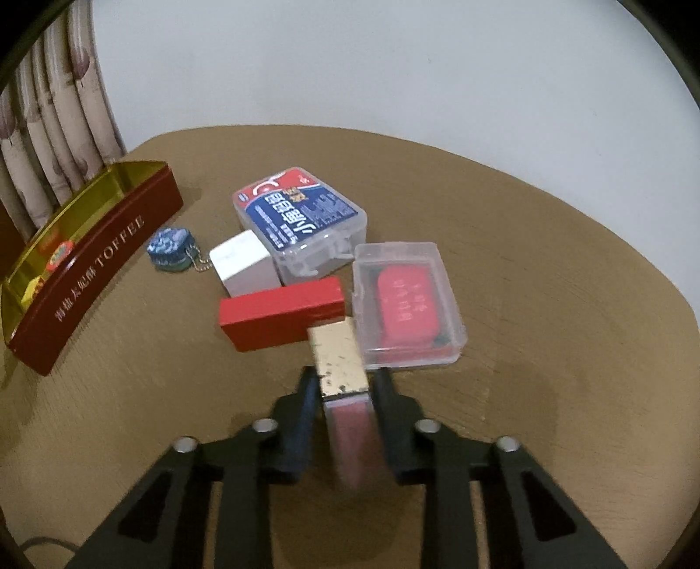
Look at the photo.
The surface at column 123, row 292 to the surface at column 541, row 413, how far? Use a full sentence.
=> In the real scene, the surface at column 123, row 292 and the surface at column 541, row 413 are separated by 32.7 cm, point to point.
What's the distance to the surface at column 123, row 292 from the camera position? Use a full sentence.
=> Relative to the camera, the surface at column 123, row 292 sits at a depth of 17.1 cm.
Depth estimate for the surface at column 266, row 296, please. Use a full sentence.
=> The surface at column 266, row 296 appears at a camera distance of 13.4 cm.
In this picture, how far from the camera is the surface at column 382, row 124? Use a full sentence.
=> The surface at column 382, row 124 lies at roughly 30.2 cm from the camera.
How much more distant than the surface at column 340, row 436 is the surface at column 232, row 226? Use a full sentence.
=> The surface at column 232, row 226 sits deeper in the scene than the surface at column 340, row 436, by 11.3 cm.
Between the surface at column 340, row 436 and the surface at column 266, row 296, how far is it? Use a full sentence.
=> From the surface at column 266, row 296 to the surface at column 340, row 436 it is 7.9 cm.
